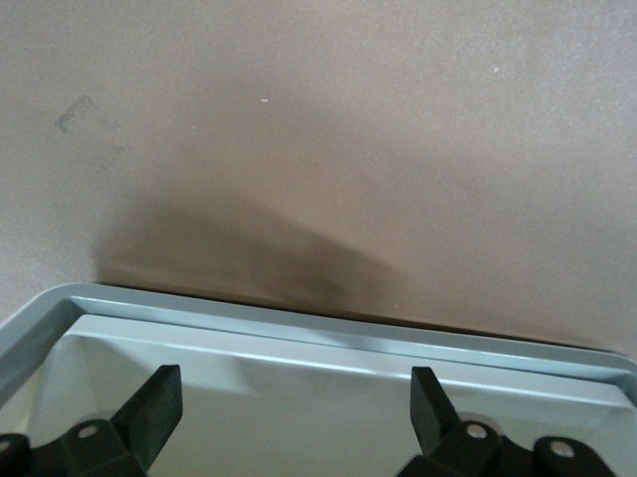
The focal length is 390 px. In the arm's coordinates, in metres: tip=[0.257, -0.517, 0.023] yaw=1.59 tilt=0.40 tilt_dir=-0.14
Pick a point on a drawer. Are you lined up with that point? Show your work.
Drawer: at (349, 333)
Spot straight below the gripper: (298, 380)
Offset right in the image: about 0.021 m
Offset up in the image: about 0.016 m
Image right, in the arm's axes = (cos(yaw), sin(yaw)) = (cos(1.59), sin(1.59)) = (-0.019, 1.000)
Image up, in the arm's axes = (-sin(yaw), cos(yaw)) = (-1.000, -0.019)
Move = offset right * image right + offset up * image up = 0.021 * (-0.019, 1.000) + 0.016 * (-1.000, -0.019) = (-0.016, 0.021) m
New position = tip + move = (0.257, -0.517) + (-0.016, 0.021) = (0.241, -0.496) m
Distance to move = sqrt((-0.016)^2 + 0.021^2) = 0.026 m
Lined up (within 0.02 m)? 0.026 >= 0.02, so no
